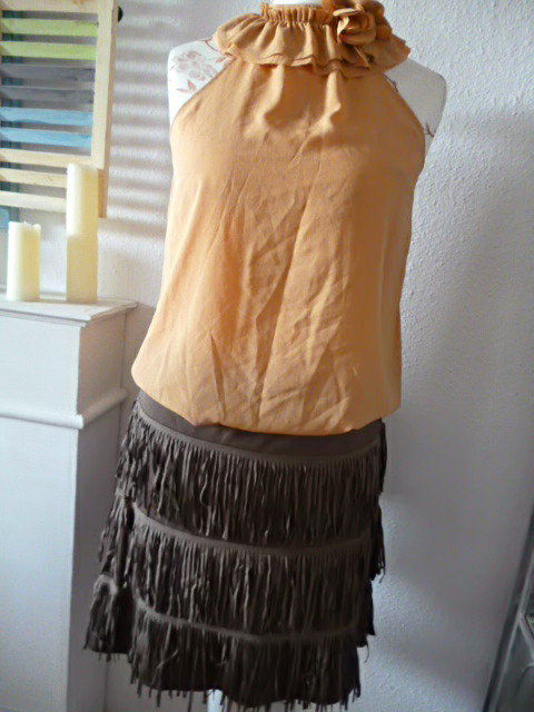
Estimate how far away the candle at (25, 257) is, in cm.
116.2
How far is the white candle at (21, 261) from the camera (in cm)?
116.2
